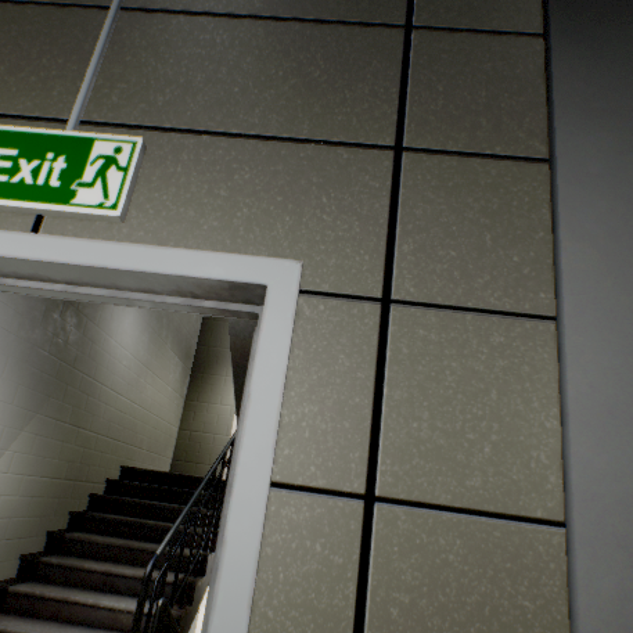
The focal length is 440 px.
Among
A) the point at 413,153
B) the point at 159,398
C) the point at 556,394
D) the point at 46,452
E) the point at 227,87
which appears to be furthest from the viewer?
the point at 159,398

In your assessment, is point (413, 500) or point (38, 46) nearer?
point (413, 500)

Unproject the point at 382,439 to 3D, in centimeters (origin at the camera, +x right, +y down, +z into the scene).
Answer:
(16, 30, 103)

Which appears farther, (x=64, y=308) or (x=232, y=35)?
(x=64, y=308)

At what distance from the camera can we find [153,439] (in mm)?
6052

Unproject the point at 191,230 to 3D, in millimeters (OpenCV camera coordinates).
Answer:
(-353, -234, 1268)

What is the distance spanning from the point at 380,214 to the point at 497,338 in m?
0.47

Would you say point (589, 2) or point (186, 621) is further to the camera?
point (186, 621)

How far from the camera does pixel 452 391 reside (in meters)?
1.08

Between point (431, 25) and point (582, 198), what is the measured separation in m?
0.79

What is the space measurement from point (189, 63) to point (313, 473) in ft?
4.46

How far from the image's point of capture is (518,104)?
146cm

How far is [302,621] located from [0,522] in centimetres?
345

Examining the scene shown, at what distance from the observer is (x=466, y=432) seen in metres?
1.04

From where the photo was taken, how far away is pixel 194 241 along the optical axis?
1.25 metres

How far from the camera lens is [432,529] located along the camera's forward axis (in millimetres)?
950

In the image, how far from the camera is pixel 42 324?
356 cm

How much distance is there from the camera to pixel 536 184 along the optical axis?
1334mm

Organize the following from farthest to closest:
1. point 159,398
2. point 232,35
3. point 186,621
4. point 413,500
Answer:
point 159,398
point 186,621
point 232,35
point 413,500

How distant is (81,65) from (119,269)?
82 centimetres

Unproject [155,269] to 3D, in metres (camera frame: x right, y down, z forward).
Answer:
(-0.42, -0.12, 1.16)

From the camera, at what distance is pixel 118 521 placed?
4.05 metres

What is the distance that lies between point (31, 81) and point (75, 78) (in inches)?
5.7
